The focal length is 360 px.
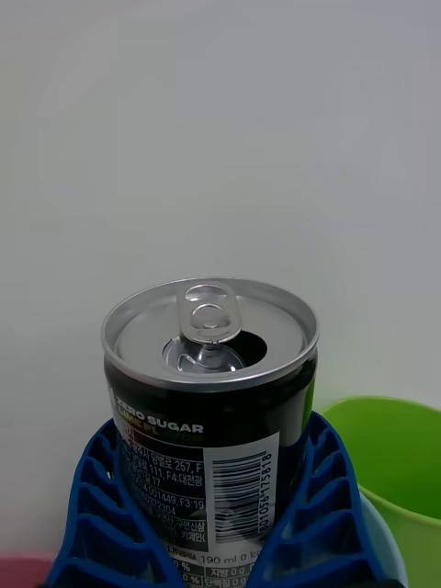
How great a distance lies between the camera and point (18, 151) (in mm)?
200

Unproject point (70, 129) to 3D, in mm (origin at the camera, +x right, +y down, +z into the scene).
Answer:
(-88, -98, 211)

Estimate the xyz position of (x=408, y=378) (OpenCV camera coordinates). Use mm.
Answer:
(261, 115, 494)

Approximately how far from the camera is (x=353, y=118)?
1.052 ft

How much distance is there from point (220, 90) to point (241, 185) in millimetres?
65

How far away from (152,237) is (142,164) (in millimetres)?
47

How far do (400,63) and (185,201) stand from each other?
0.866 feet

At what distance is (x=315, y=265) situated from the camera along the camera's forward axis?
0.337 meters

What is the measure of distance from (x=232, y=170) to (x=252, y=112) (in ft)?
0.151

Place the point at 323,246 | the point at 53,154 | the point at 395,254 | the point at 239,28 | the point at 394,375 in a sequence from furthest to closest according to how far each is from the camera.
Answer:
the point at 394,375, the point at 395,254, the point at 323,246, the point at 239,28, the point at 53,154

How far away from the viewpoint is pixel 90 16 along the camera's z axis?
20.5 cm

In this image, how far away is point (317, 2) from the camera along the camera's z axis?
0.278 m

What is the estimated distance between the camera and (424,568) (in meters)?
0.253

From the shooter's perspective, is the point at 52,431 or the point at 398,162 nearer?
the point at 52,431

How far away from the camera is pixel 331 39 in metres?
0.291

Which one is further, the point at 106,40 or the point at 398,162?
the point at 398,162

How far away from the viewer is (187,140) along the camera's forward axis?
244mm

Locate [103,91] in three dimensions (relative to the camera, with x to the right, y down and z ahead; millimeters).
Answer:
(-70, -123, 216)

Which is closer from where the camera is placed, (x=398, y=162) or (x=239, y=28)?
(x=239, y=28)

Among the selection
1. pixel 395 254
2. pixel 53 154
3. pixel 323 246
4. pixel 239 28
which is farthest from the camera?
pixel 395 254

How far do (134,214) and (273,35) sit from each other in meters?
0.171

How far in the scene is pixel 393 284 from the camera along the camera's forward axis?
1.378 ft

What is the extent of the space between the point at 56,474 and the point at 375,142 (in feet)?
1.267
